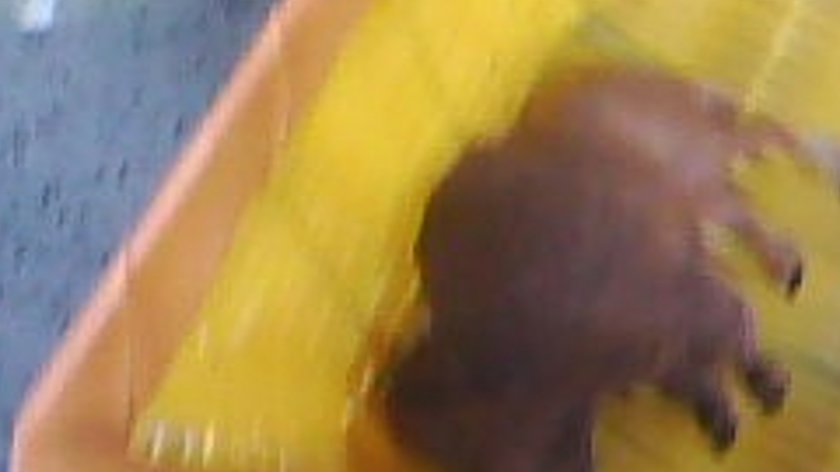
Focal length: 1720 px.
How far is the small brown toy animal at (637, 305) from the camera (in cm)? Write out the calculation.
True size ≈ 5.5 cm
Edges: (420, 227), (759, 349)
Size in the image = √((759 - 420)² + (349 - 227)²) = 360 px
Distance from the camera = focal length × true size / size in the image = 1720 × 5.5 / 360 = 26.3 cm
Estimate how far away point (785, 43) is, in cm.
32.4
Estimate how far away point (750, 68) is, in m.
0.32
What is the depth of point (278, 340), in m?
0.25
